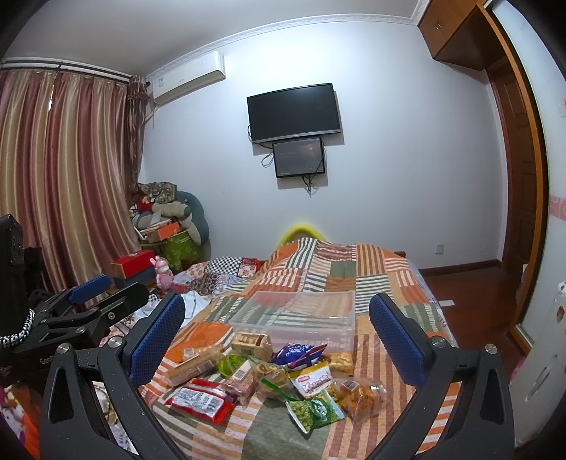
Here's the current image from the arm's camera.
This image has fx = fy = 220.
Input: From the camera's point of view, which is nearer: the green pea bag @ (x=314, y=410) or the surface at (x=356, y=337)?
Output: green pea bag @ (x=314, y=410)
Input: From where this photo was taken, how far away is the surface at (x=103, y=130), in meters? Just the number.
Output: 1.366
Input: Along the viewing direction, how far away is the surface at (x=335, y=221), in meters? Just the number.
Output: 1.738
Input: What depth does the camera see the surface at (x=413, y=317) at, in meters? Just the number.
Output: 0.403
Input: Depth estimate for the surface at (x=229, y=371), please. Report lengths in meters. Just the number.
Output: 0.340
